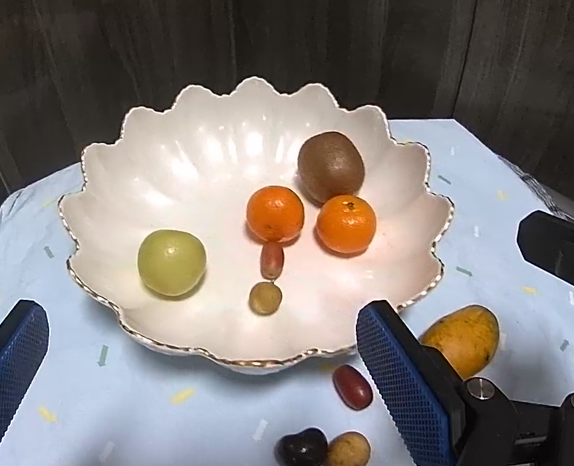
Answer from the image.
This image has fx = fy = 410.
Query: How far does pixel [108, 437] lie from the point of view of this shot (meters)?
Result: 0.217
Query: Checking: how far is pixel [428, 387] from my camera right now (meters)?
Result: 0.081
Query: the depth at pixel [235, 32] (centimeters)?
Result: 63.7
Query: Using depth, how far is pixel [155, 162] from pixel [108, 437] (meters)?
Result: 0.236
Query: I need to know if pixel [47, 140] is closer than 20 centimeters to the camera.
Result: no
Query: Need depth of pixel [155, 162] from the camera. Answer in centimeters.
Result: 34.8
